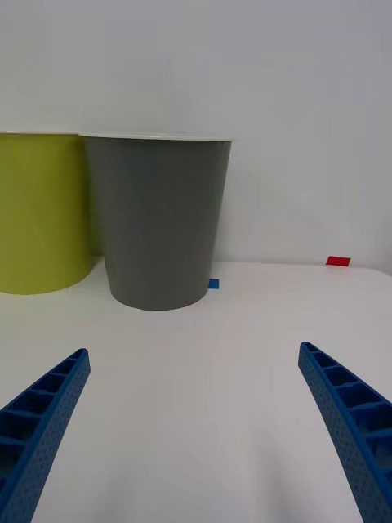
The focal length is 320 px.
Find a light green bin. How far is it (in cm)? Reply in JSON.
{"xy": [40, 212], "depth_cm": 43.7}
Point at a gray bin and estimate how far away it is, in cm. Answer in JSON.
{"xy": [159, 221], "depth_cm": 39.4}
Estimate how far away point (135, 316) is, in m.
0.438
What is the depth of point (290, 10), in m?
0.471
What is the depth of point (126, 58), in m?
0.502
